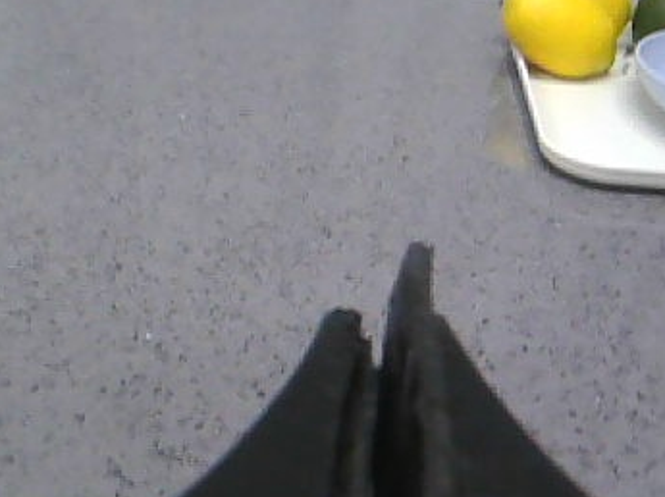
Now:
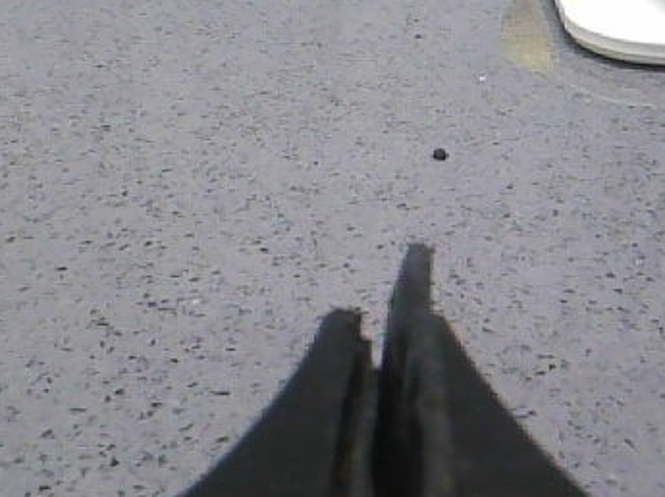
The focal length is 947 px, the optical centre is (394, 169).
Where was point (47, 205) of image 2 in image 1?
[66, 349]
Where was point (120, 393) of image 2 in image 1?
out of view
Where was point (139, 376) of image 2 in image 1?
out of view
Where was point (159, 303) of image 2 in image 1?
[167, 450]
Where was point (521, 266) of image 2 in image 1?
hidden
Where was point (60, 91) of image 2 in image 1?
[76, 226]
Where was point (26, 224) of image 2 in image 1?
[48, 370]
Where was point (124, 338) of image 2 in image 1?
[137, 487]
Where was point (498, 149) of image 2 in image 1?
[475, 280]
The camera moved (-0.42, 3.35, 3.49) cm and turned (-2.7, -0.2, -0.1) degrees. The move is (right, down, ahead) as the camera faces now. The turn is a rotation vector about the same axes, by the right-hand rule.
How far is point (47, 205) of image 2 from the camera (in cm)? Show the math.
Match in image 1: (66, 349)
Lens distortion: small
Corrected for the turn = (66, 349) rotated by (2.7, 0.2, 0.1) degrees = (72, 302)
Disparity in y = 302 − 205 = 97 px
Pixels from centre = 302 − 169 = 133 px
Depth = (focal length × move down − pixels from centre × move ahead) / disparity = (947 × 3.35 − 133 × 3.49) / 97 = (3172.45 − 464.17) / 97 = 2708.28 / 97 = 27.9 cm
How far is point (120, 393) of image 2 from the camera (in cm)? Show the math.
Match in image 1: out of view, so can't triangulate
Depth by eye ≈ 21.4 cm
